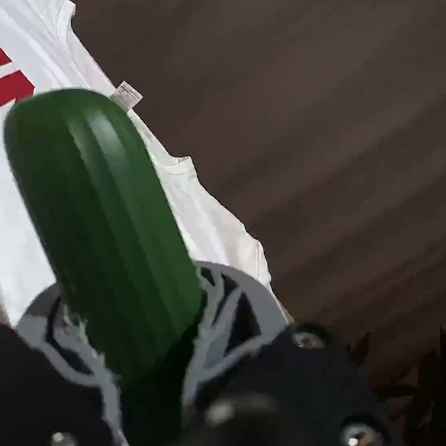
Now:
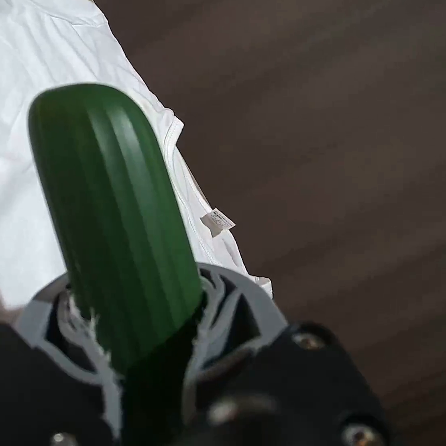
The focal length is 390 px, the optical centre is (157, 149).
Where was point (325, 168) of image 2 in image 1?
[259, 82]
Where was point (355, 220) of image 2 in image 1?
[295, 129]
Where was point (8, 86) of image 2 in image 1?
out of view
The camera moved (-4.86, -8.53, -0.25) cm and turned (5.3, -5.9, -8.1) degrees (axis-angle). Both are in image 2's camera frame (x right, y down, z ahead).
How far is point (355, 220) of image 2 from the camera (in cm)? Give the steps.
Same point in image 1: (295, 129)
Lens distortion: too large to triangulate
Depth by eye ≈ 98.1 cm
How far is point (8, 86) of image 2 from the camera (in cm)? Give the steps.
Same point in image 1: out of view, so can't triangulate
Depth by eye ≈ 18.7 cm
